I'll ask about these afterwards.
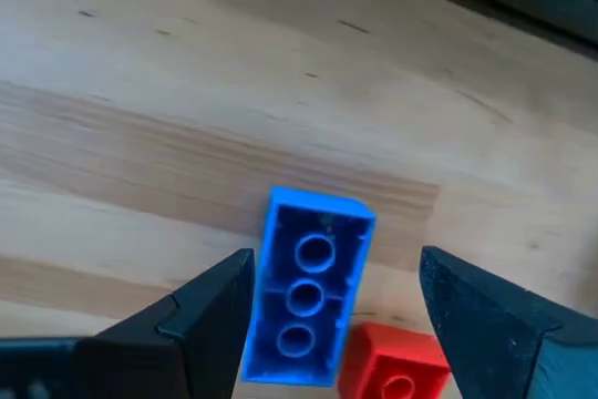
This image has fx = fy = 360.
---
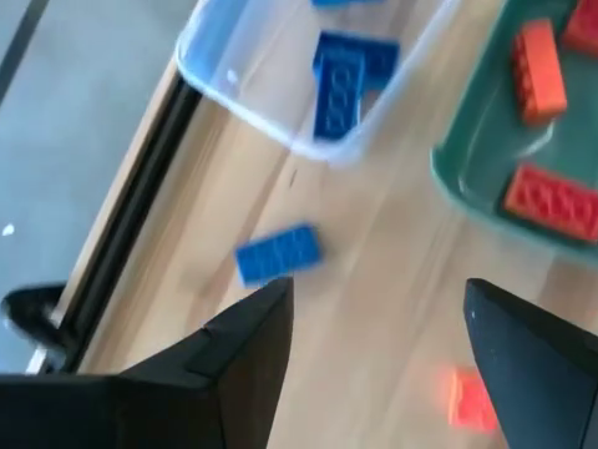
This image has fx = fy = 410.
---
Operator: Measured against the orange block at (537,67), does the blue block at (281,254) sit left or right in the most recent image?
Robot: left
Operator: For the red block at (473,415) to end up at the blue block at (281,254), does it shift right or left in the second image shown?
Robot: left
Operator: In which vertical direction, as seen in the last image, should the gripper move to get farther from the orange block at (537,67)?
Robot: down
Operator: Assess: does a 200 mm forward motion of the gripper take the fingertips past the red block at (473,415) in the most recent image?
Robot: Yes
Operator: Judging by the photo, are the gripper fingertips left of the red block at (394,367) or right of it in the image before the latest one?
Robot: left
